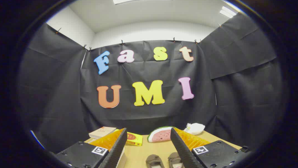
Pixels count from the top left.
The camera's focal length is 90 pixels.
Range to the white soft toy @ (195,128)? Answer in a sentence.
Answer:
The distance between the lens and the white soft toy @ (195,128) is 57.6 cm.
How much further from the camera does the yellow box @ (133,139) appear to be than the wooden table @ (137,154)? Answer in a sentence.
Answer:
Relative to the camera, the yellow box @ (133,139) is deeper than the wooden table @ (137,154) by 17.9 cm.
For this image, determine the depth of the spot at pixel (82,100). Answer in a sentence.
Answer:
The spot at pixel (82,100) appears at a camera distance of 94.1 cm.
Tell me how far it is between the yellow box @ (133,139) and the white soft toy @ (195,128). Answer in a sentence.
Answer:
The Euclidean distance from the yellow box @ (133,139) to the white soft toy @ (195,128) measures 52.5 cm.
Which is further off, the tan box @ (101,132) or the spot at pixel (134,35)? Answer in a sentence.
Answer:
Checking the tan box @ (101,132) against the spot at pixel (134,35), the farther from the camera turns out to be the spot at pixel (134,35).
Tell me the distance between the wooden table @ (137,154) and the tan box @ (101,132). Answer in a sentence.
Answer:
The tan box @ (101,132) lies at a distance from the wooden table @ (137,154) of about 40.5 cm.
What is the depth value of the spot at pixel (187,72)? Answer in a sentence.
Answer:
The camera sees the spot at pixel (187,72) at a depth of 110.4 cm.
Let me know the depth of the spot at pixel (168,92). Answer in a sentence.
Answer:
The spot at pixel (168,92) sits 102.6 cm from the camera.
